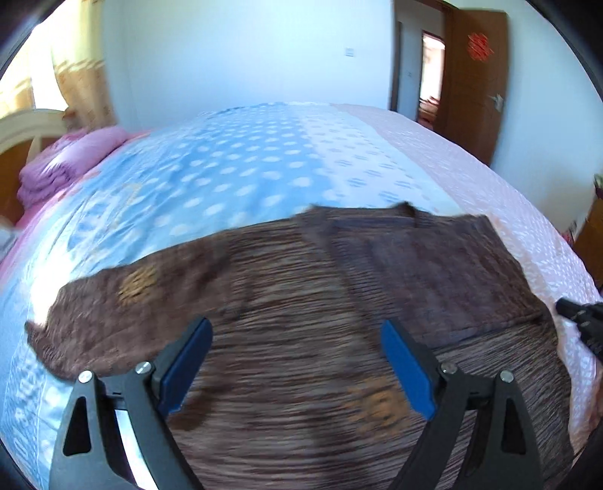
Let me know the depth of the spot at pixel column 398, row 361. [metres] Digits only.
0.08
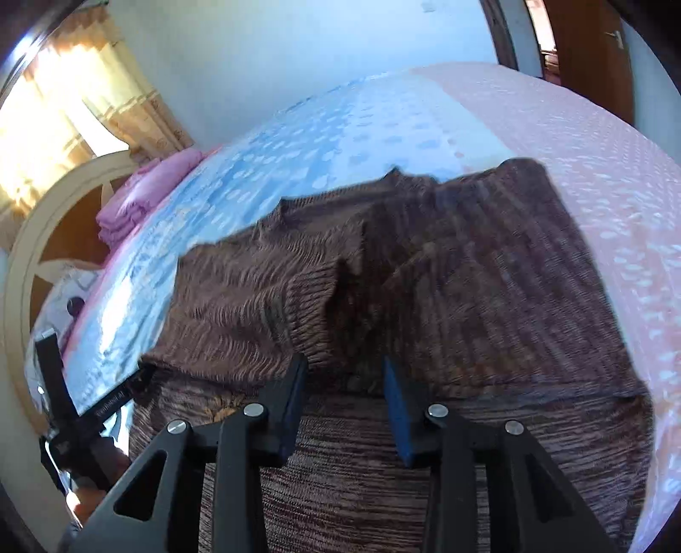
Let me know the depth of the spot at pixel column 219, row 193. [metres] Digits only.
0.48
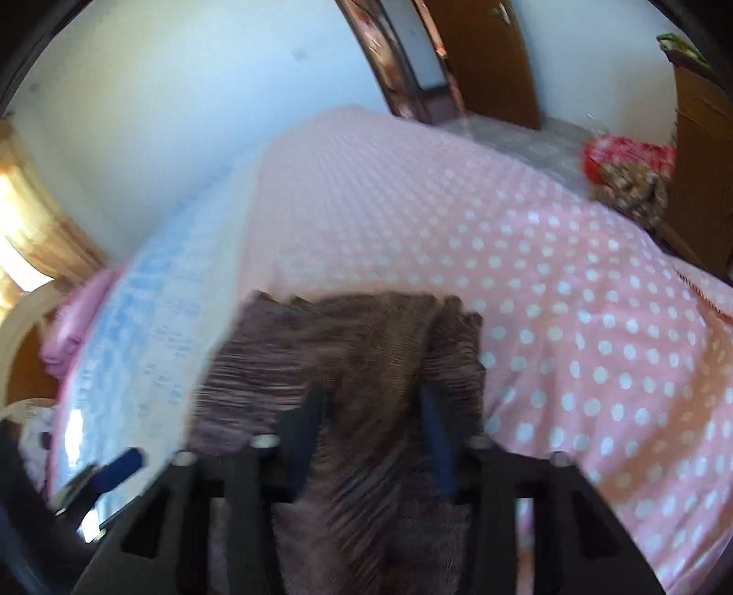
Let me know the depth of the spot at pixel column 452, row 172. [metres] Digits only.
0.31
